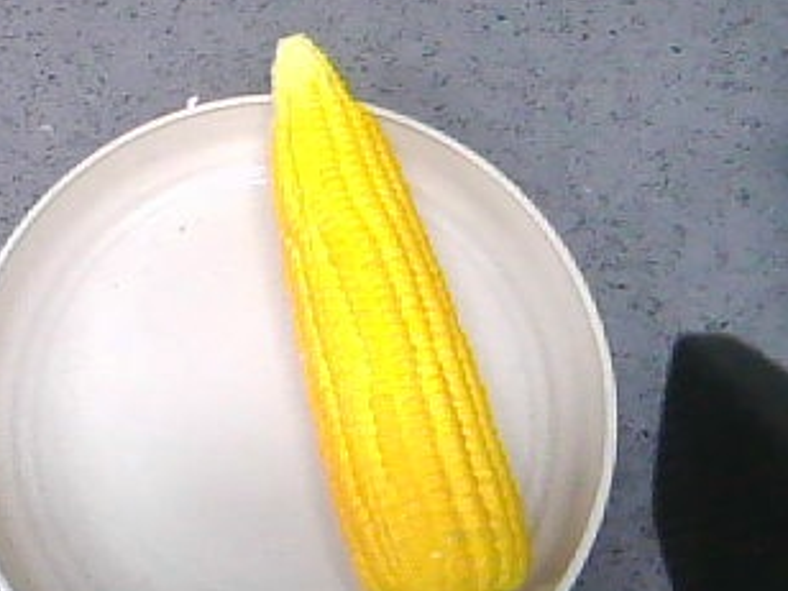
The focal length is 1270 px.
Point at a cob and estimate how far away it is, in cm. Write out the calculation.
Location: (428, 500)
Endpoints: (306, 374), (459, 325)
Size in pixels = √((459 - 306)² + (374 - 325)²) = 161 px
Actual size ≈ 4.6 cm
Depth = focal length · actual size / size in pixels = 1270 · 4.6 / 161 = 36.3 cm
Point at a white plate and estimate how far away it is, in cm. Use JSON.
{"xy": [141, 487], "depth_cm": 38.3}
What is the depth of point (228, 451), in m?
0.387
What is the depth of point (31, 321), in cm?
40.1
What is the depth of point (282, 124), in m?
0.401
